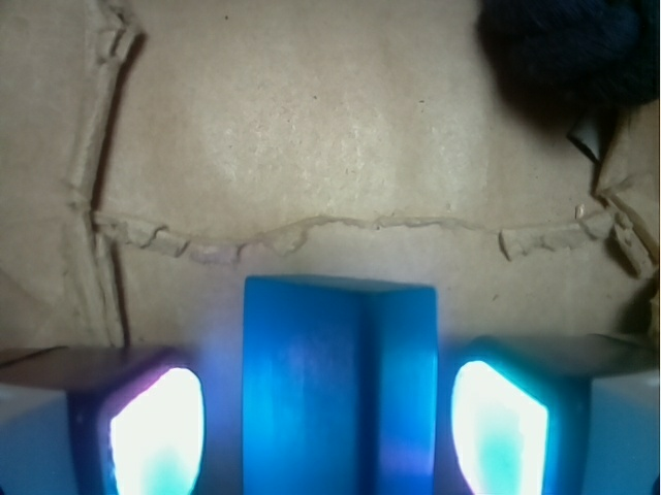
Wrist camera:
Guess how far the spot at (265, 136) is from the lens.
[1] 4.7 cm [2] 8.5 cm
[2] 8.5 cm
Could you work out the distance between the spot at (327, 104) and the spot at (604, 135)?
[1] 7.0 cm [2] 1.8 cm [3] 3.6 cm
[1] 7.0 cm
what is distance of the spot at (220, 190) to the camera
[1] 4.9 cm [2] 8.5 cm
[2] 8.5 cm
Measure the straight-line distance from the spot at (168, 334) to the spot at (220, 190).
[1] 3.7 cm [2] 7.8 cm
[1] 3.7 cm
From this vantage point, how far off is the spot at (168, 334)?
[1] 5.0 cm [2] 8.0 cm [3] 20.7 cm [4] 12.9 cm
[2] 8.0 cm
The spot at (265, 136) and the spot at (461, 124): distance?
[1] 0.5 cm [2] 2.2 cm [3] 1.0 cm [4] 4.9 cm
[4] 4.9 cm
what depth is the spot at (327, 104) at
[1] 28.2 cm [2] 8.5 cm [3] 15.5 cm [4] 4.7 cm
[2] 8.5 cm
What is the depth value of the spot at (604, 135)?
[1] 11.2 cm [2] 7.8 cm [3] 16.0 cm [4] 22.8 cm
[2] 7.8 cm
